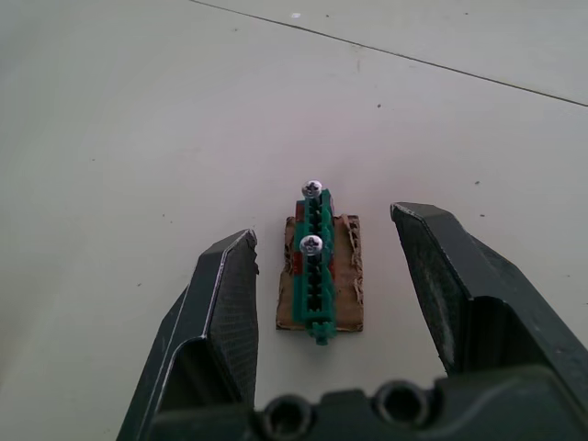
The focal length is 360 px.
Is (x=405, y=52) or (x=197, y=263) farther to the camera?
(x=405, y=52)

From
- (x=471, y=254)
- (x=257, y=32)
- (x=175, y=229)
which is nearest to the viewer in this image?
(x=471, y=254)

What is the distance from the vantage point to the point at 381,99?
0.146 metres

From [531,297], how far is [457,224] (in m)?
0.021

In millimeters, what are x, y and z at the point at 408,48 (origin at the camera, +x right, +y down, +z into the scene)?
(52, -77, 162)

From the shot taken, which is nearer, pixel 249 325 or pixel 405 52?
pixel 249 325

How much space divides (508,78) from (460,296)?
0.400ft

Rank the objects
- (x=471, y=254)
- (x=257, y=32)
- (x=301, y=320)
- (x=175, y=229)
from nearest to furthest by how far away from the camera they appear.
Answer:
(x=471, y=254), (x=301, y=320), (x=175, y=229), (x=257, y=32)

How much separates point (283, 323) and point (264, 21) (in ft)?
0.524

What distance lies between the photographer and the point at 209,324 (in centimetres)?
6.4

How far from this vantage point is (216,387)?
68 mm

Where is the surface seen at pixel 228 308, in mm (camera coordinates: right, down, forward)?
(-14, 19, 76)

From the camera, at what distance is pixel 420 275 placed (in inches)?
3.61

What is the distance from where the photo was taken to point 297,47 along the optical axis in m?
0.172

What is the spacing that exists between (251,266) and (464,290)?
65 millimetres

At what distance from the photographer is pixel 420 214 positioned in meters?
0.088

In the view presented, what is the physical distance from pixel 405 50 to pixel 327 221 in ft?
0.320

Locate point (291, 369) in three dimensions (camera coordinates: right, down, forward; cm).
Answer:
(0.0, 4.0, 9.5)

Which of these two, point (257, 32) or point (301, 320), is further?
point (257, 32)

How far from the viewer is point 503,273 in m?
0.064

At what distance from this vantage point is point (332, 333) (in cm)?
9.6

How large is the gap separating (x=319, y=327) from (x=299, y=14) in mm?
166

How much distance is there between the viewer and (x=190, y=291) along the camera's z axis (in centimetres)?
7.2
